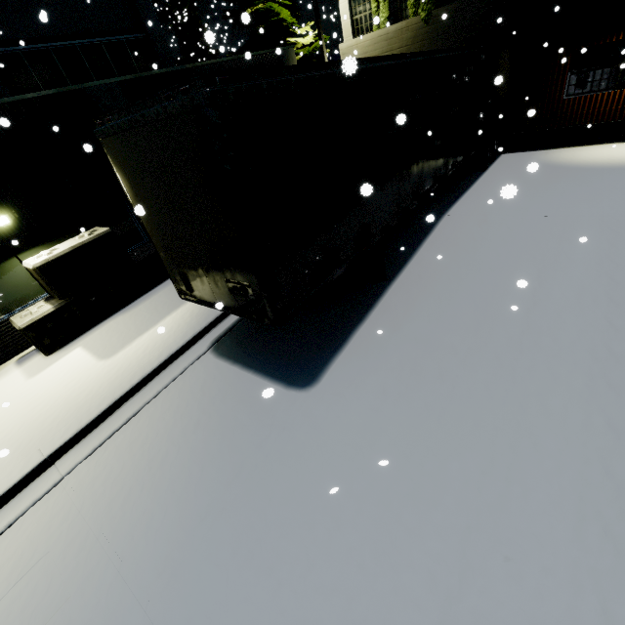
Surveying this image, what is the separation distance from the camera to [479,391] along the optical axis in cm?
443

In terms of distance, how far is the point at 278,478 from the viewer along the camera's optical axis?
412 centimetres

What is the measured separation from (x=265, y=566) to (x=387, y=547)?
4.38 feet

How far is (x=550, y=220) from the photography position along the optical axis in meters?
7.54

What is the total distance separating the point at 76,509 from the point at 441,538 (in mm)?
4900

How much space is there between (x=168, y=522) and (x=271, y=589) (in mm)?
1636

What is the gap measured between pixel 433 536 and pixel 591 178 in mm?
11358

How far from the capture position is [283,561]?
3.38 meters

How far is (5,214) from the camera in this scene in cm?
724

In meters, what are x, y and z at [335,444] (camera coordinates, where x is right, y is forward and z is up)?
(0.32, 4.30, -1.82)

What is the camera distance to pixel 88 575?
3748mm

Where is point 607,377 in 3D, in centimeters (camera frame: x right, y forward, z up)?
(391, 414, -86)

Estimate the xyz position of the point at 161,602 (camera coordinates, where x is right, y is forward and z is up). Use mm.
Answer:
(-1622, 3359, -3113)

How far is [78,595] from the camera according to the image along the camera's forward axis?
11.8 feet

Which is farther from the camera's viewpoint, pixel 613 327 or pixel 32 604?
pixel 613 327

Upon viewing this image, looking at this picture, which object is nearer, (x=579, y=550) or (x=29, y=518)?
(x=579, y=550)

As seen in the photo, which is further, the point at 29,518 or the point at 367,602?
the point at 29,518

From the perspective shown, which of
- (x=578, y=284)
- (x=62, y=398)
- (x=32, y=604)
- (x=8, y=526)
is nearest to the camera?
(x=32, y=604)

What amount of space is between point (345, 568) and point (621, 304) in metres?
5.70

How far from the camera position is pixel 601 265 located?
19.3 ft

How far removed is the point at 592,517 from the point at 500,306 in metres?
3.40

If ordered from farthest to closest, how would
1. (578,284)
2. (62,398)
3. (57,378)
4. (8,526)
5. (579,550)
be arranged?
(57,378), (62,398), (578,284), (8,526), (579,550)

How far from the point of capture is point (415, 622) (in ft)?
9.14
